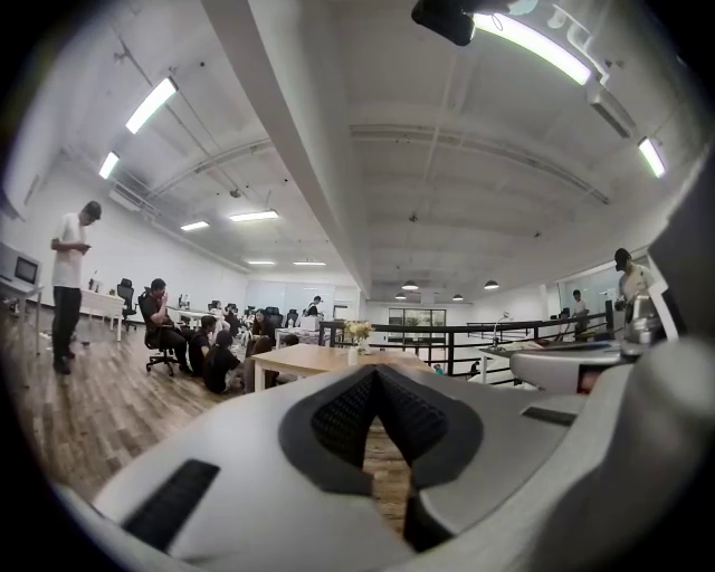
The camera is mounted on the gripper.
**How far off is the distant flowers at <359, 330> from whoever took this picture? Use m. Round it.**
1.2

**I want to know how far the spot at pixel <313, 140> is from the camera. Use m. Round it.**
1.1

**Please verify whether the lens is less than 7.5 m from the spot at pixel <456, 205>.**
Yes

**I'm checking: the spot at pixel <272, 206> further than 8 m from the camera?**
No

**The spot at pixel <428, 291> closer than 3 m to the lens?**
No

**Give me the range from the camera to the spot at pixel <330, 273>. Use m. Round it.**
6.4

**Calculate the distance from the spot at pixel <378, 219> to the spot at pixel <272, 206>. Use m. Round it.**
2.7

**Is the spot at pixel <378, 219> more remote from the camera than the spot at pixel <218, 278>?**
No

